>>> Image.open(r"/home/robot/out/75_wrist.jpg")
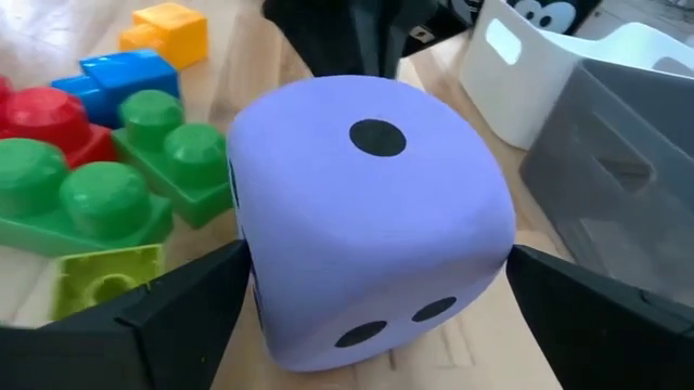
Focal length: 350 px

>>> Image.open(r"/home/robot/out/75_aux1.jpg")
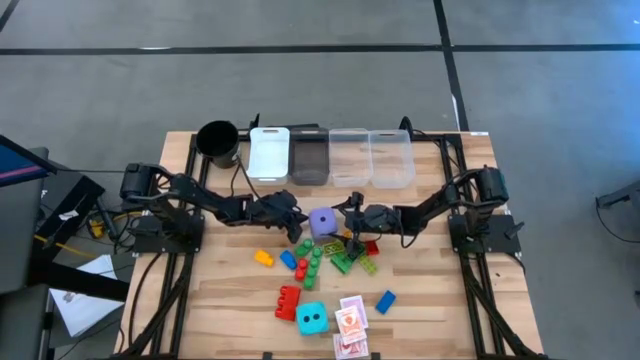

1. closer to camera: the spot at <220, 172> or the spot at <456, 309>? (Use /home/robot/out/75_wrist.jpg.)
The spot at <456, 309>
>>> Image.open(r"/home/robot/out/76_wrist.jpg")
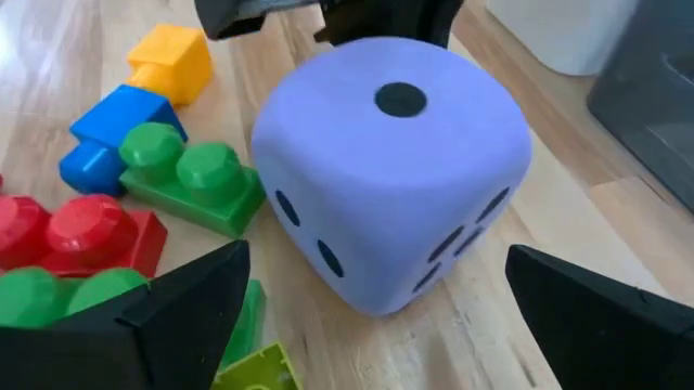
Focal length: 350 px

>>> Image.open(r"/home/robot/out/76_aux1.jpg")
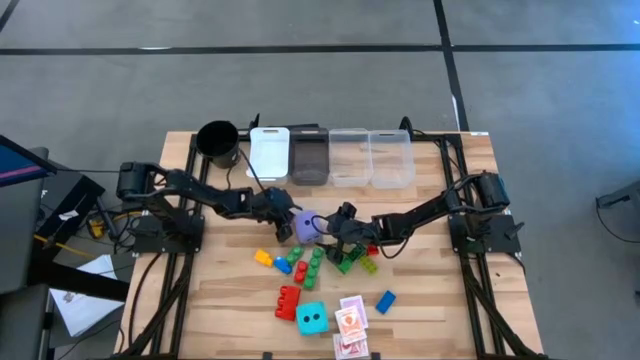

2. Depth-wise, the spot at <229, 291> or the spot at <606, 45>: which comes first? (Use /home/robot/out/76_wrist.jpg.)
The spot at <229, 291>
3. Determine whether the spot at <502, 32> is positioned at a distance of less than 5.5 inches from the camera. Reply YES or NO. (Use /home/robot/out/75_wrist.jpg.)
NO
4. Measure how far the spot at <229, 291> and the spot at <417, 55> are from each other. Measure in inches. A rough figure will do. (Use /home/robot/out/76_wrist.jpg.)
Around 4 inches
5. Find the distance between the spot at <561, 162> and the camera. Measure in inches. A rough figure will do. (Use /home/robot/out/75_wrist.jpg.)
Around 9 inches
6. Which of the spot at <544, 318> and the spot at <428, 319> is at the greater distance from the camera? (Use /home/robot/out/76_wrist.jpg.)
The spot at <428, 319>
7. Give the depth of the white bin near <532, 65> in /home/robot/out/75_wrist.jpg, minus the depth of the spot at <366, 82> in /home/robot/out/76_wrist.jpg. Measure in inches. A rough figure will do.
5 inches
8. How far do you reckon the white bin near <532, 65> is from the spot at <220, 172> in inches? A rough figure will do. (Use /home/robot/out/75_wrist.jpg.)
Around 9 inches
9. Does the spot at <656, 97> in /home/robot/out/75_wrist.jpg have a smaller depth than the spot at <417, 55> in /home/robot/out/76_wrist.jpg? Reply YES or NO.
NO
